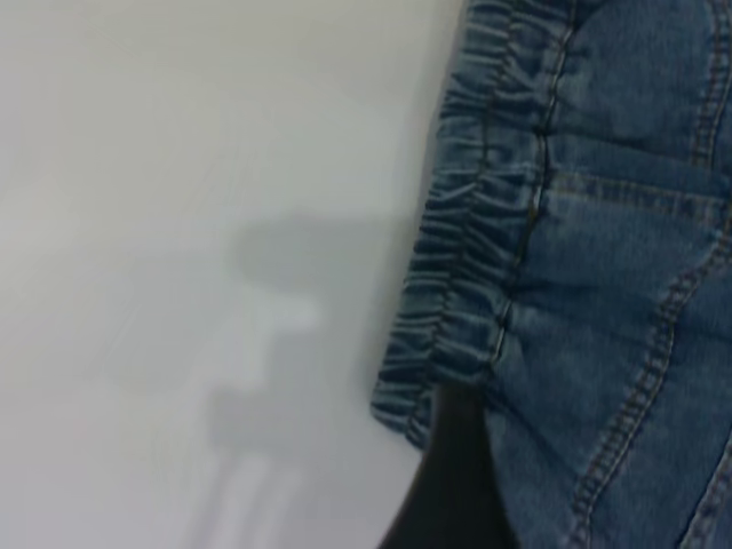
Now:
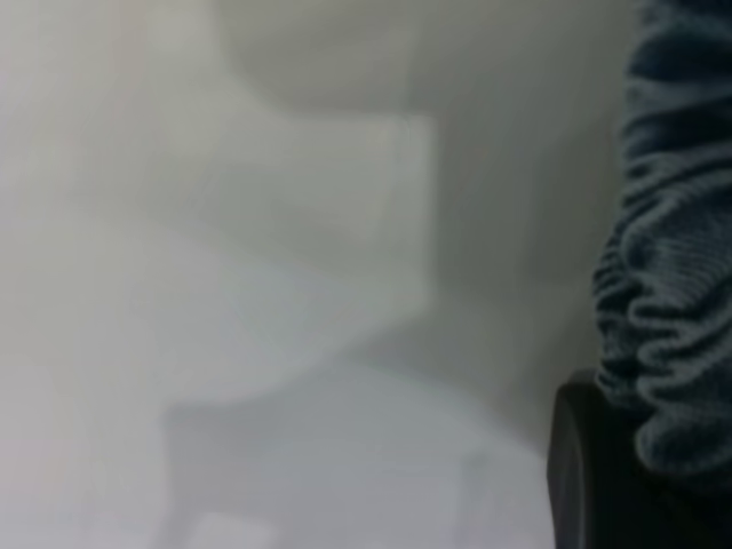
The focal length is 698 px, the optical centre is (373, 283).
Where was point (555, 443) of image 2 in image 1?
on the gripper
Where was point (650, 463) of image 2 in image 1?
on the gripper
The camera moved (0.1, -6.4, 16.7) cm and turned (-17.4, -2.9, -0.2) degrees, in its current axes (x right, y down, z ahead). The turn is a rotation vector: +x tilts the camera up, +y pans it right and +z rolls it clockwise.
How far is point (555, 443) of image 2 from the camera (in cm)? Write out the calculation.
Same point in image 1: it moves with the camera, so can't triangulate
Depth: about 12.7 cm
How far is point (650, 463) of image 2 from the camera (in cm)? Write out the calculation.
Same point in image 1: it moves with the camera, so can't triangulate
Depth: about 10.3 cm
